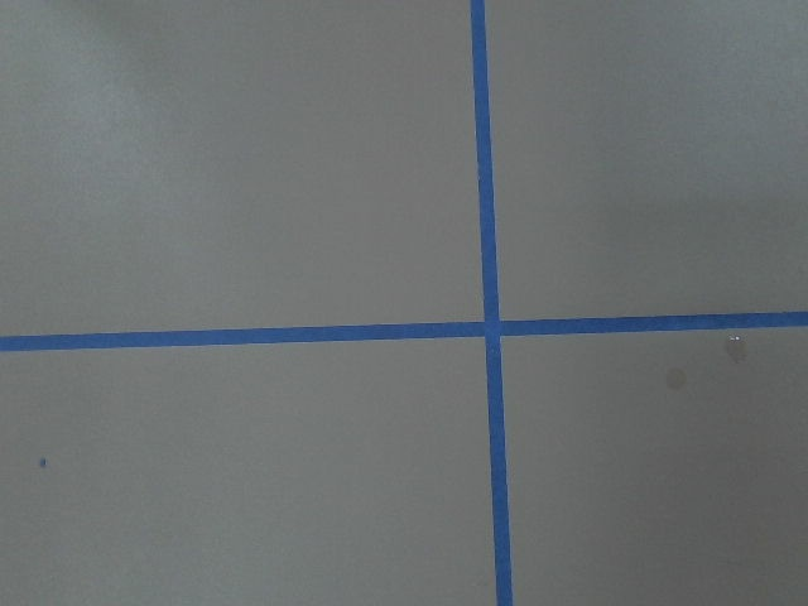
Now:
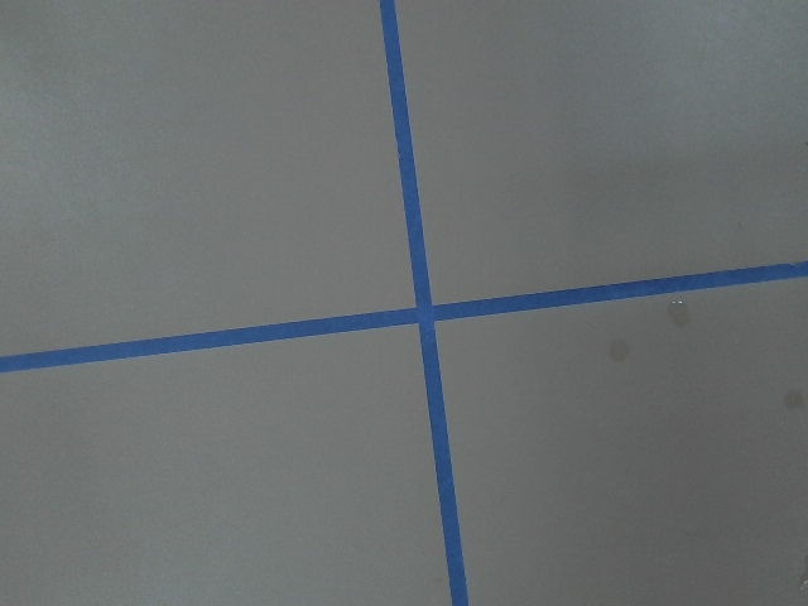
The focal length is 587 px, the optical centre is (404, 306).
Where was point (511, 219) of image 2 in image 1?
[581, 245]
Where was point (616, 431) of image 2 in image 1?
[667, 456]
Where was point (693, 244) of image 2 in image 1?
[754, 284]
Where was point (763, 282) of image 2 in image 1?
out of view
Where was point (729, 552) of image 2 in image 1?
[768, 583]
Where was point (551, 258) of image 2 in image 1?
[616, 285]
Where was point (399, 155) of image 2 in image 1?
[479, 177]
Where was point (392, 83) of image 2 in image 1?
[477, 109]
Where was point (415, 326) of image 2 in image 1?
[482, 339]
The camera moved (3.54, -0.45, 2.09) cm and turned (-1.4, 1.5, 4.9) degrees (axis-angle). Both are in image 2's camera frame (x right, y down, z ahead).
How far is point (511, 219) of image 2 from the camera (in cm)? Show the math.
Match in image 1: (581, 245)
Lens distortion: small
Corrected for the turn = (581, 245) rotated by (1.4, -1.5, -4.9) degrees = (558, 217)
Parallax in x = 558 - 511 = 47 px
Pixels from centre = 558 - 404 = 154 px
Depth = (focal length × move right - pixels from centre × move ahead) / parallax = (587 × 3.54 - 154 × 2.09) / 47 = (2077.98 - 321.86) / 47 = 1756.12 / 47 = 37.4 cm
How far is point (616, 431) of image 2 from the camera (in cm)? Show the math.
Match in image 1: (667, 456)
Lens distortion: small
Corrected for the turn = (667, 456) rotated by (1.4, -1.5, -4.9) degrees = (658, 417)
Parallax in x = 658 - 616 = 42 px
Pixels from centre = 658 - 404 = 254 px
Depth = (focal length × move right - pixels from centre × move ahead) / parallax = (587 × 3.54 - 254 × 2.09) / 42 = (2077.98 - 530.86) / 42 = 1547.12 / 42 = 36.8 cm
